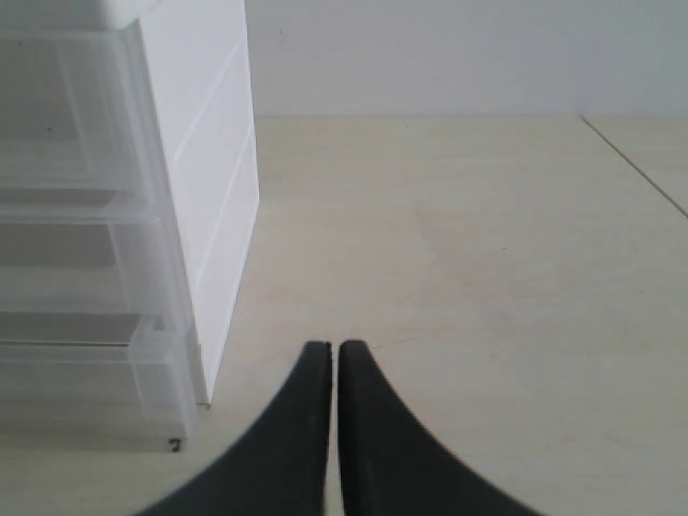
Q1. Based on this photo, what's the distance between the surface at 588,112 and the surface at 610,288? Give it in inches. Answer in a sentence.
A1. The direct distance between the surface at 588,112 and the surface at 610,288 works out to 15.0 inches.

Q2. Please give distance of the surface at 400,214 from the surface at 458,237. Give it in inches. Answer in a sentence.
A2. distance from the surface at 400,214 to the surface at 458,237 is roughly 2.3 inches

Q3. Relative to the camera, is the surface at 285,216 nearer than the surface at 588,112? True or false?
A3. True.

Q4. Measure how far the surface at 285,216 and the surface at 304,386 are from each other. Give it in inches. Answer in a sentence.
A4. The surface at 304,386 lies at a distance from the surface at 285,216 of about 14.9 inches.

